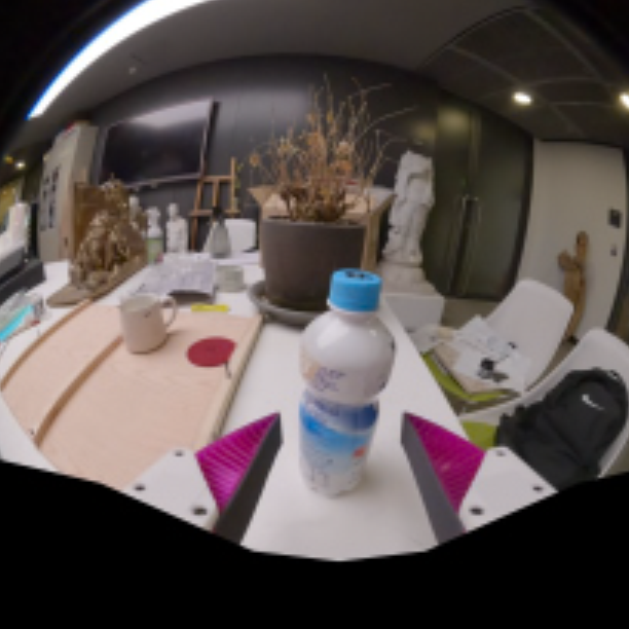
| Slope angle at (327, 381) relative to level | 88 deg |
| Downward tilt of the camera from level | 24 deg |
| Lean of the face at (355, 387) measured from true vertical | 2 deg |
